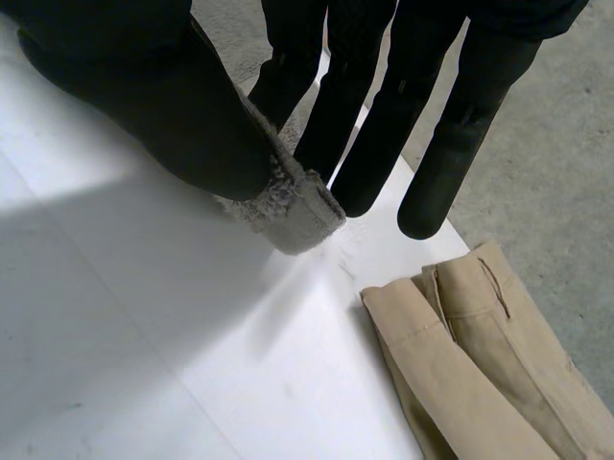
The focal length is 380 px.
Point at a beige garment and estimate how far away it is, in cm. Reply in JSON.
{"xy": [472, 414], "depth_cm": 21.0}
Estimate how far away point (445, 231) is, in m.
0.569
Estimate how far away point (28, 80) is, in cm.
16.6
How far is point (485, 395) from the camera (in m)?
0.212
